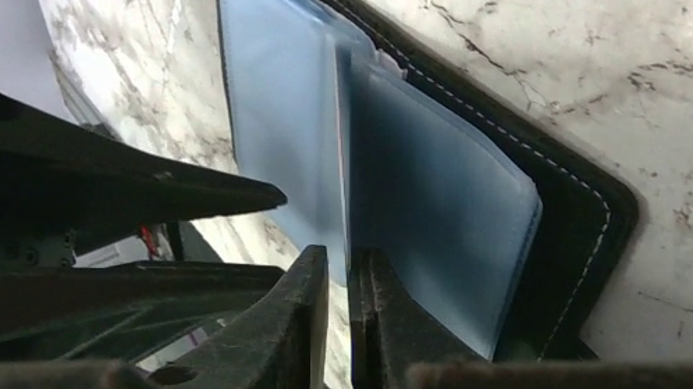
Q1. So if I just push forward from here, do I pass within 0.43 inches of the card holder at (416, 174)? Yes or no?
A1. no

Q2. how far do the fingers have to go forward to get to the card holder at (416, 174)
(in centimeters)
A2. 1 centimeter

